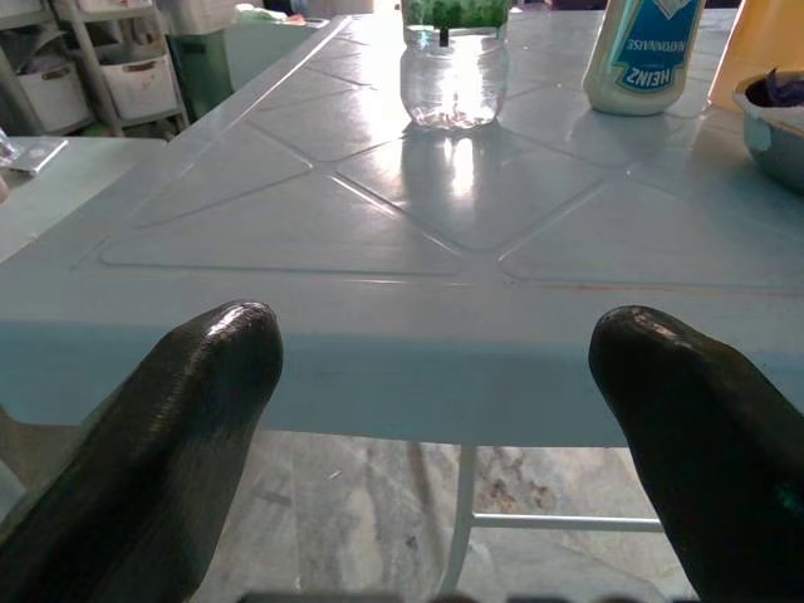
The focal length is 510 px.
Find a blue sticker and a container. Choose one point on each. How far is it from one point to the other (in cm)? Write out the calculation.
Blue sticker: at (657, 40), depth ≈ 30.4 cm
Container: at (635, 76), depth ≈ 31.5 cm
Difference across the image ≈ 1.9 cm
Depth difference = 31.5 − 30.4 = 1.1 cm
Straight-line distance = √(difference across the image² + depth difference²) = √(1.9² + 1.1²) = 2.2 cm
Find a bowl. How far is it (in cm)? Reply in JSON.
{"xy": [774, 141], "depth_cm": 22.7}
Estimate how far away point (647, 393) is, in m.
0.085
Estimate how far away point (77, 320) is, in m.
0.152
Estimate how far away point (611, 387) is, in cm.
9.7
